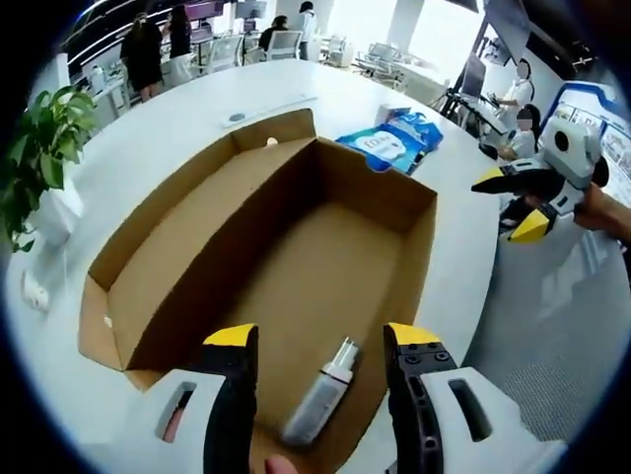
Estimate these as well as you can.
1. Is the white pump bottle near x=320, y=400 more than 70 millimeters from where the picture was taken?
yes
2. From where the camera is, is the spot at pixel x=405, y=249 the more distant one compared to the spot at pixel x=317, y=134?
no
3. Estimate how far from the lens the spot at pixel x=299, y=269 is. [mm]
Estimated at 226 millimeters.
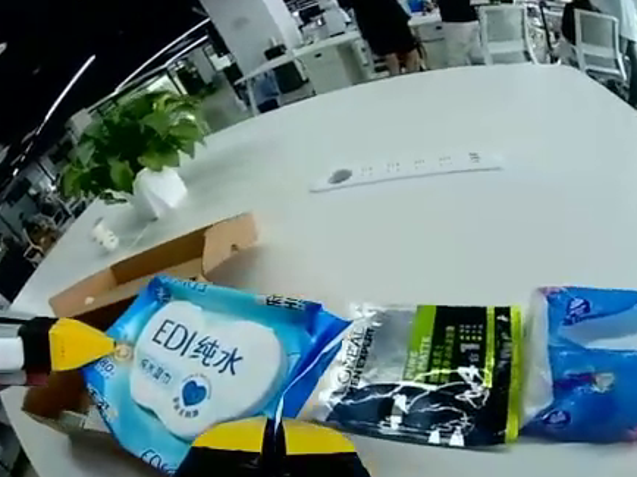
4. Is the spot at pixel x=455, y=471 more than 300 millimeters from where the picture was taken?
no
5. From where the camera is, is the dark pouch near x=426, y=373 the more distant one compared to the white table near x=495, y=231?
no
6. Estimate how far from the lens the spot at pixel x=313, y=128 is. [mm]
Estimated at 727 millimeters.
